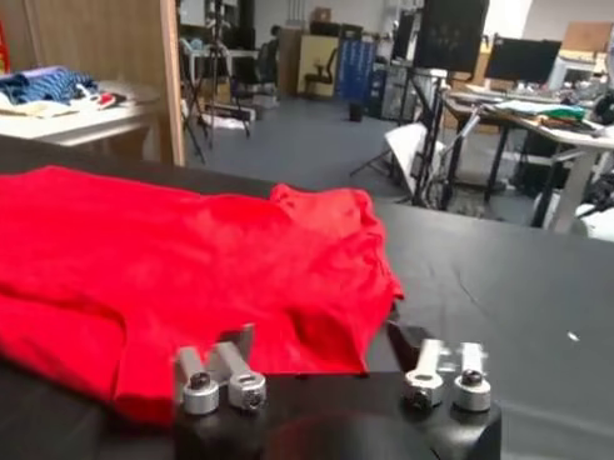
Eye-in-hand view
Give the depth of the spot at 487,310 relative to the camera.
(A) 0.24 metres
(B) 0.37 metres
B
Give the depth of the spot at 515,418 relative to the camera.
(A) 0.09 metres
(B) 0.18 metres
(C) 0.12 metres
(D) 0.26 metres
D
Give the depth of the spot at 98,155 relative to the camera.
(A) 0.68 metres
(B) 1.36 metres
A
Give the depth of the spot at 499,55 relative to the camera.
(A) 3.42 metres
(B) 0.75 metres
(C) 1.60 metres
A
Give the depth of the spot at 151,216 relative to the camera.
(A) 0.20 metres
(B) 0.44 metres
B
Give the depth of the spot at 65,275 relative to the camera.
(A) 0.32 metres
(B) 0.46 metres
A
